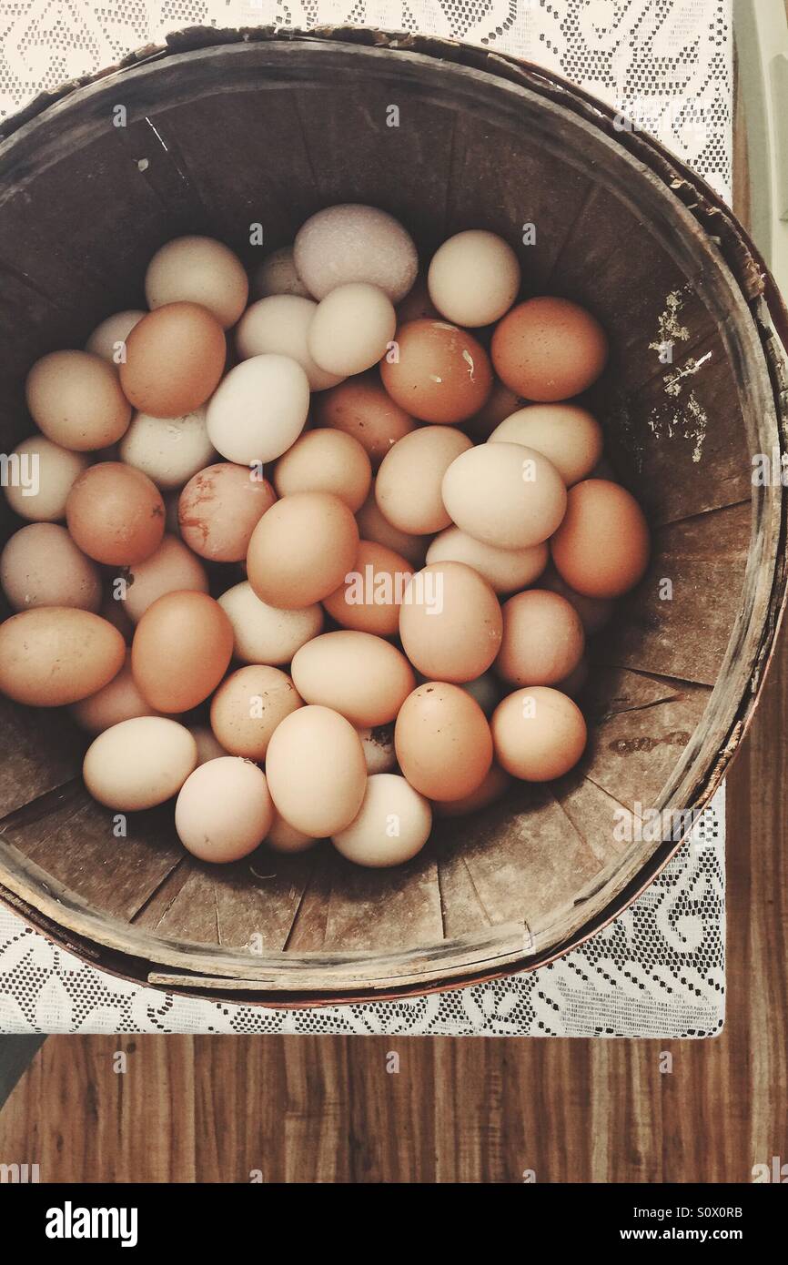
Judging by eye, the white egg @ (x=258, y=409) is 50.5 cm from the camera.
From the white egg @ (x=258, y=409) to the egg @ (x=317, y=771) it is 16.0 cm.
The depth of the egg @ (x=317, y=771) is 48.2 cm.
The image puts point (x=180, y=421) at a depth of 52.6 cm.
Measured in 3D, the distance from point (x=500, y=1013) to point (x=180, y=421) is 31.2 cm.
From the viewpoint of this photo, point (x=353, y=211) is 50.7 cm away.
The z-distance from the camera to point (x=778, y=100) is 54.6 cm.
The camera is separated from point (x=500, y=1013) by 53.7 cm.
